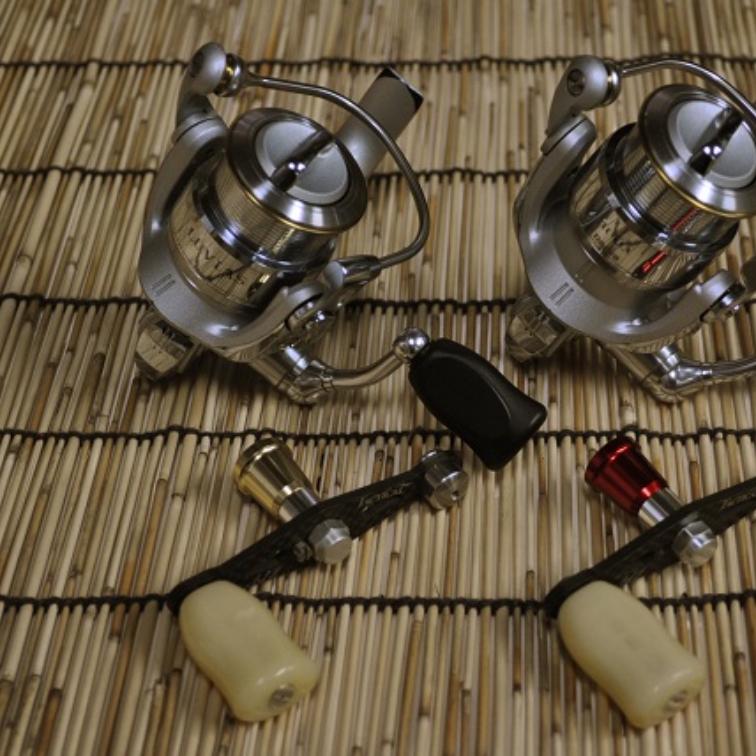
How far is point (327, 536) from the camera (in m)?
0.50
